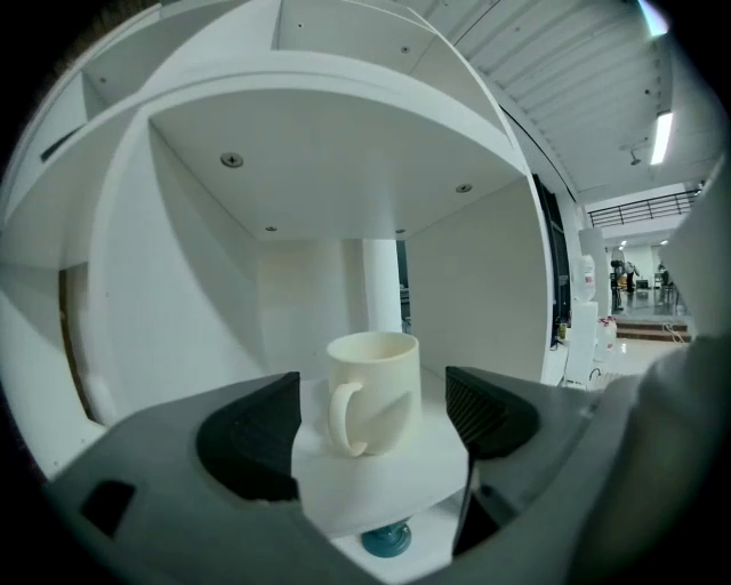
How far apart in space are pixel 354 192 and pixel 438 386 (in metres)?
0.257

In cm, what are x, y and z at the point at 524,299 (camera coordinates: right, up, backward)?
(13.6, -0.8, -12.1)

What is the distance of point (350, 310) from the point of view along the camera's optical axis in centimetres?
38.3

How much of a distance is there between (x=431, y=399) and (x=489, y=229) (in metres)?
0.205

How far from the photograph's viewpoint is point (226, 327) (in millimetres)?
132

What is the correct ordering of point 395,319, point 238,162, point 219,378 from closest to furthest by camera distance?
1. point 238,162
2. point 219,378
3. point 395,319

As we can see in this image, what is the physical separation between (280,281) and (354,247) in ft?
0.578

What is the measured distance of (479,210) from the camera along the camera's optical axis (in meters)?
0.155

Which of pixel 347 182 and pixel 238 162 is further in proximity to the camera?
pixel 347 182

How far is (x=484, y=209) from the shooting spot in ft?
0.487

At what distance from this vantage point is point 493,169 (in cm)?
10.5

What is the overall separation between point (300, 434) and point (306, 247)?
1.041 feet

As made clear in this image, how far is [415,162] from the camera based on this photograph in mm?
107

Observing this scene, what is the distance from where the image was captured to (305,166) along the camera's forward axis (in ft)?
0.332

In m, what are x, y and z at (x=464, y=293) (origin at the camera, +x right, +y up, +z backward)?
(0.114, -0.003, -0.192)

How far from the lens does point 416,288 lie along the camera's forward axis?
291 millimetres

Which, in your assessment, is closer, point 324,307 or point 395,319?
point 324,307

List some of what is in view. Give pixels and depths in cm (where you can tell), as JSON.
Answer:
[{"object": "shelf board", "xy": [377, 493]}, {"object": "cup", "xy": [371, 392], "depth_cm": 11.1}, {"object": "lamp", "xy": [387, 541]}]
